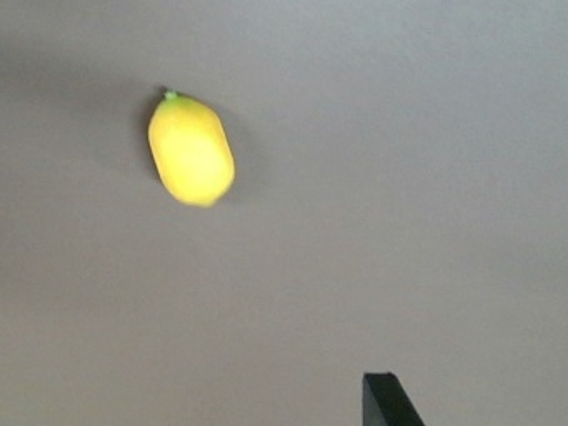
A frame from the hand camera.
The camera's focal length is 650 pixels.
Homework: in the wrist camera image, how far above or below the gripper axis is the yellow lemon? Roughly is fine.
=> 1 inch up
